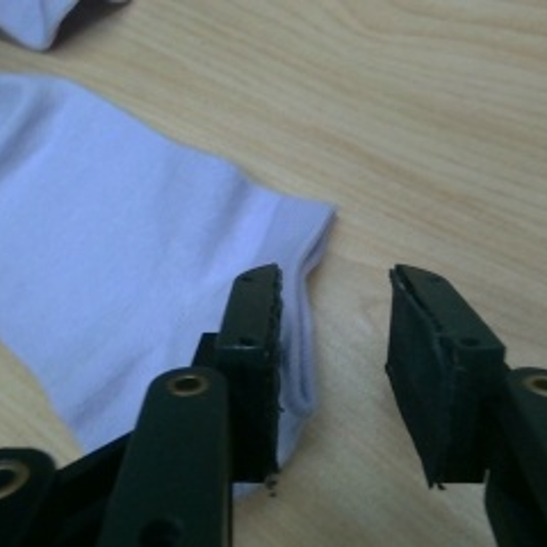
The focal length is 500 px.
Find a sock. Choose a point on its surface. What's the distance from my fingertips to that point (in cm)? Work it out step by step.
Where the fingertips would meet: pixel (332, 302), depth ≈ 11.2 cm
Sock: pixel (87, 229), depth ≈ 15.6 cm
Ahead = object depth - fingertip depth = 15.6 - 11.2 = 4.4 cm
Right of the fingertips ≈ -7.4 cm
Down from the fingertips ≈ -2.0 cm
Distance = √(ahead² + right² + down²) = √(4.4² + (-7.4)² + (-2.0)²) = 8.8 cm
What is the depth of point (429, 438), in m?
0.081
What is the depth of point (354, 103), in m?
0.164
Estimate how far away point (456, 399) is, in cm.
7.3
